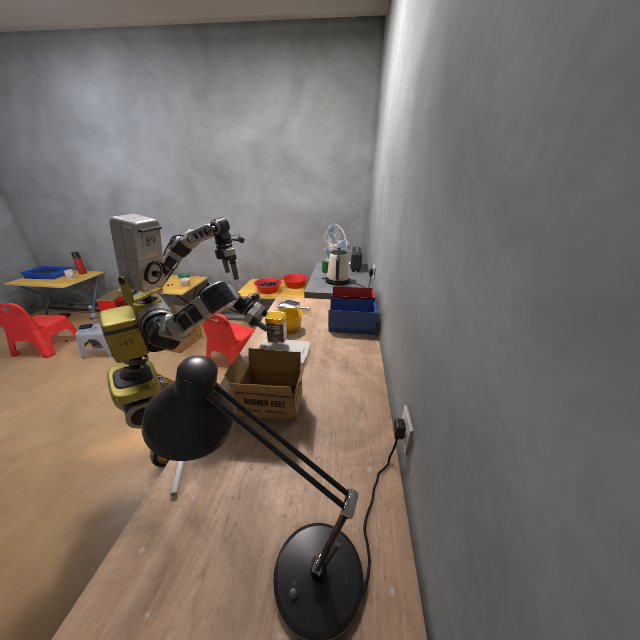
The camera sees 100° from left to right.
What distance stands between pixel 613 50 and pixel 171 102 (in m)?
3.362

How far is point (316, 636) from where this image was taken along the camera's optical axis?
439mm

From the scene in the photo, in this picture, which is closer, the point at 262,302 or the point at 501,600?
the point at 501,600

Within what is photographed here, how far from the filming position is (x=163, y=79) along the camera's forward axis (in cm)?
243.6

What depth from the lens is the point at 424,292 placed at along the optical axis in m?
0.598

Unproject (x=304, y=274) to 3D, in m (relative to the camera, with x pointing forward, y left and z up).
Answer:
(3.134, 0.180, 0.529)

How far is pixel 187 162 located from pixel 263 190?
806 millimetres

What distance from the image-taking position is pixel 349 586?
19.32 inches

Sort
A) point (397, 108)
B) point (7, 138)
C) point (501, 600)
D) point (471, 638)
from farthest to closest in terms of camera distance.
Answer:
point (7, 138)
point (397, 108)
point (471, 638)
point (501, 600)

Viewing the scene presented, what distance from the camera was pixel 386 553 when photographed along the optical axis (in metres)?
0.550

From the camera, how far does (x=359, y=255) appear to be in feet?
6.866

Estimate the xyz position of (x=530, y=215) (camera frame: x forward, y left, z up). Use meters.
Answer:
(0.260, -0.203, 0.101)

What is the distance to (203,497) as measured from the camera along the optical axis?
64.3 cm

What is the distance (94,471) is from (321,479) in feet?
5.596

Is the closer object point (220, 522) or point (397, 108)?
point (220, 522)

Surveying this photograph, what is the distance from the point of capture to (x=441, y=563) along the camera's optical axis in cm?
41.9

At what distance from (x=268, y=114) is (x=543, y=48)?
2.831m

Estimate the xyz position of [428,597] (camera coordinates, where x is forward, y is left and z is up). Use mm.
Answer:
(464, -187, -478)

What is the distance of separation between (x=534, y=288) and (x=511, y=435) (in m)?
0.146

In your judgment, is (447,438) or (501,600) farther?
(447,438)

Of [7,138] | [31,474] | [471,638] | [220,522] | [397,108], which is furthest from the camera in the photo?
[7,138]

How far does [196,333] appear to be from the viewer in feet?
9.452

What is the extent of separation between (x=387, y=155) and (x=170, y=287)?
2547mm
